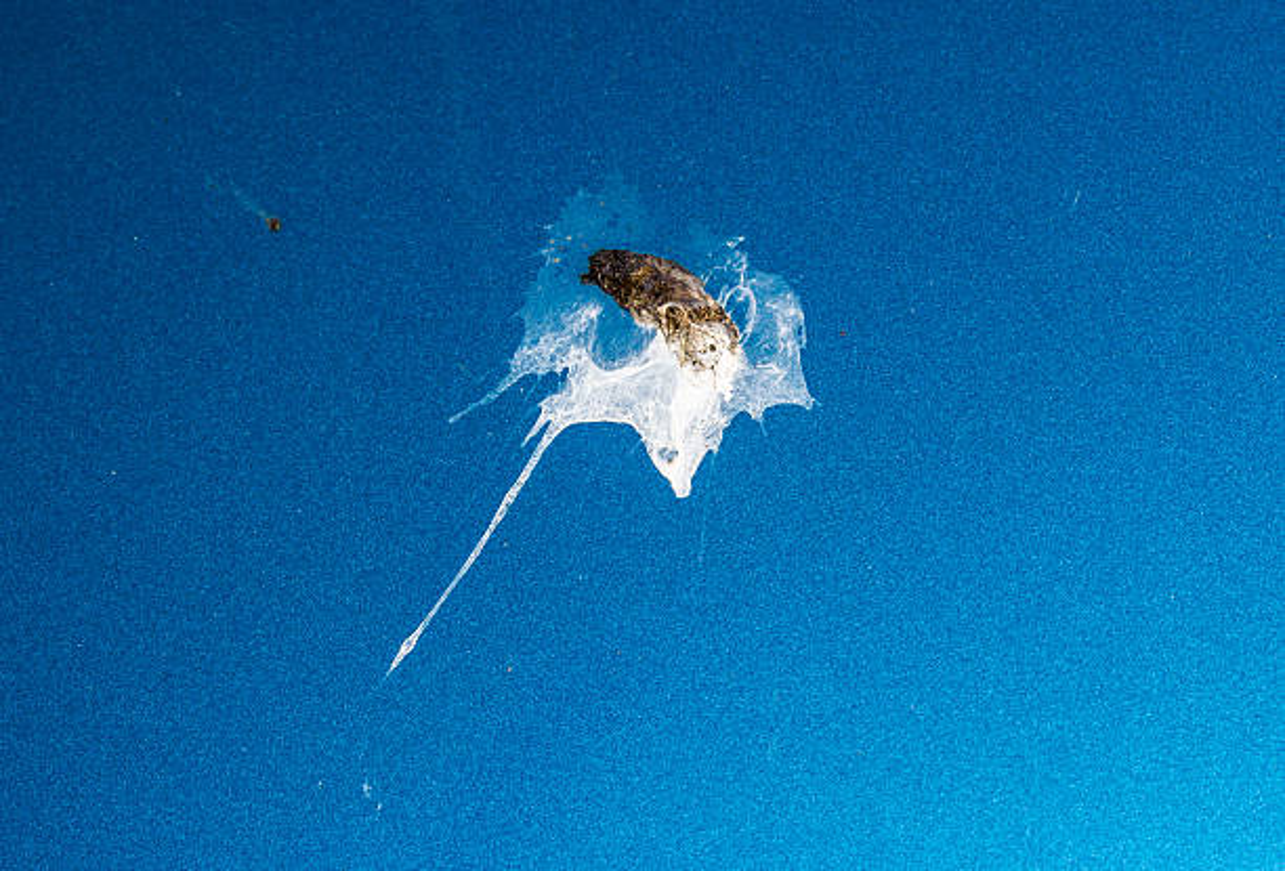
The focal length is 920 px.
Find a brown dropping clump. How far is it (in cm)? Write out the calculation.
Pixel: (666, 303)
Endpoints: (595, 252), (731, 351)
Span in the image = sqrt((731 - 595)**2 + (351 - 252)**2) = 168 px
True span ~ 1.5 cm
Depth = focal length * true span / span in the image = 920 * 1.5 / 168 = 8.2 cm
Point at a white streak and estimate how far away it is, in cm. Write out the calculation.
Pixel: (477, 546)
Endpoints: (385, 676), (557, 427)
Span in the image = sqrt((557 - 385)**2 + (676 - 427)**2) = 303 px
True span ~ 2.7 cm
Depth = focal length * true span / span in the image = 920 * 2.7 / 303 = 8.2 cm
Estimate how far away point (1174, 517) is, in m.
0.085
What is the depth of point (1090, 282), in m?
0.082
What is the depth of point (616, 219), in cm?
8.1
